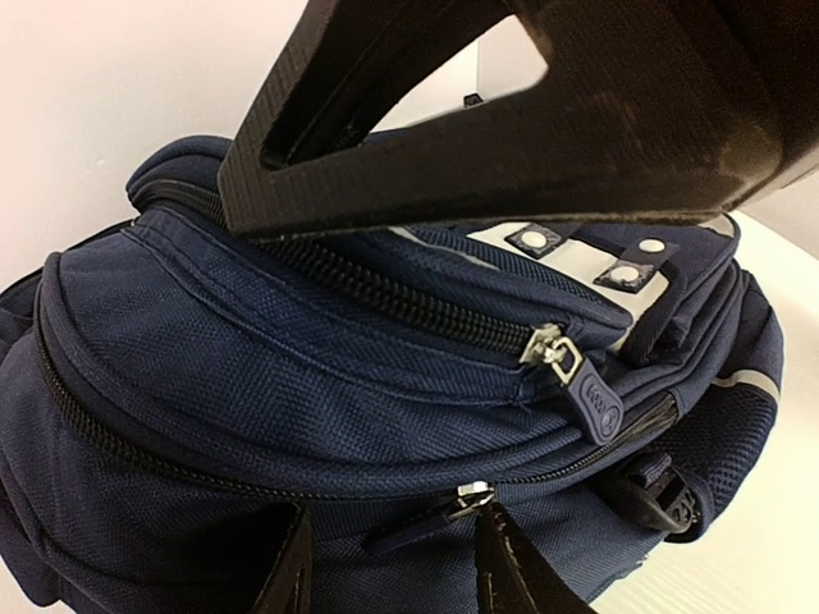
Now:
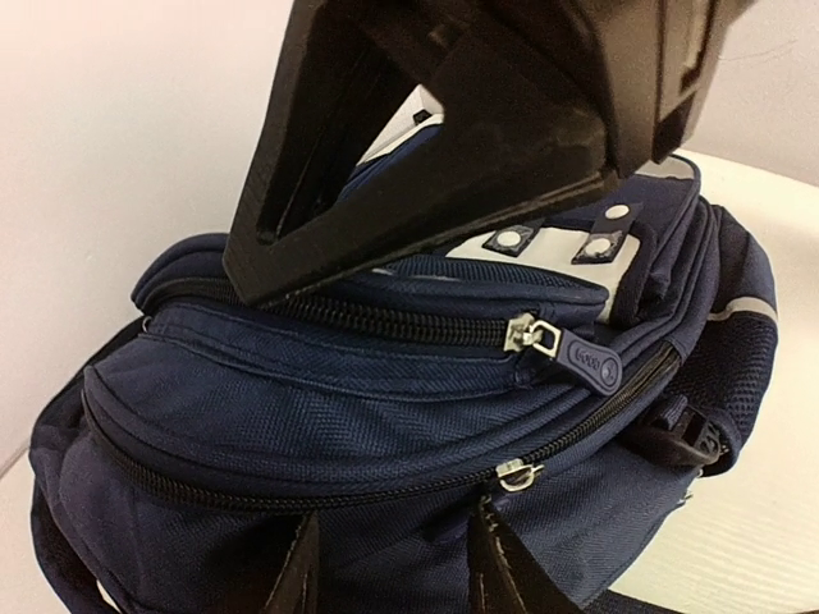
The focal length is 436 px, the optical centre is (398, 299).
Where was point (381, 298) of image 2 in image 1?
moved
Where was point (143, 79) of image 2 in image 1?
out of view
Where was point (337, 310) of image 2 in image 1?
moved
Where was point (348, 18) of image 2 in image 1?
out of view
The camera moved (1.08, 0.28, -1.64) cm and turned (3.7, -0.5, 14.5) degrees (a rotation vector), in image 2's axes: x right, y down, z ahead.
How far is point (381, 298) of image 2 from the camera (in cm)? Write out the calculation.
Same point in image 1: it moved, so can't triangulate
Depth ≈ 10.1 cm
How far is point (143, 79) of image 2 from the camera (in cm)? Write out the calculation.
Same point in image 1: out of view, so can't triangulate
Depth ≈ 34.8 cm
